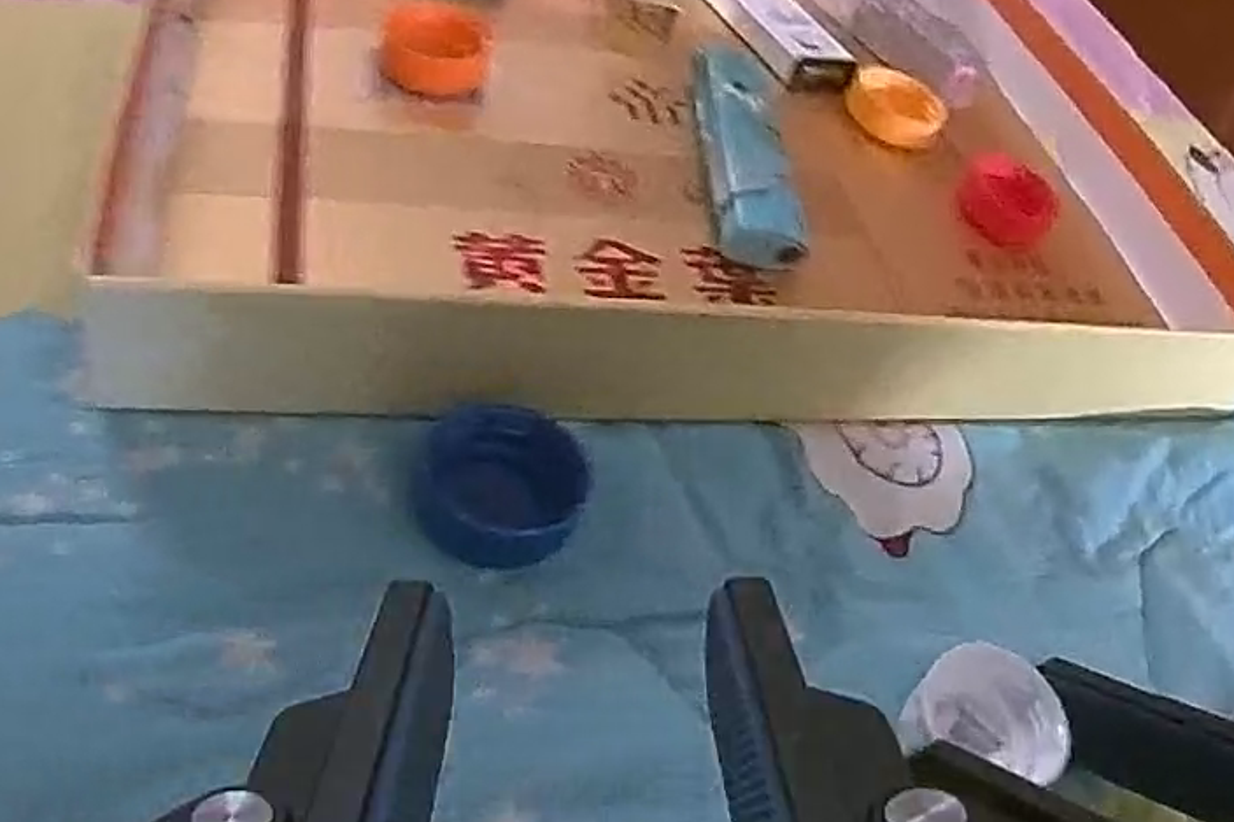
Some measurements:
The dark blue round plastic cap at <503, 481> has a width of 1.3 inches.
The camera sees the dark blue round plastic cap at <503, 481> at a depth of 7.5 inches.
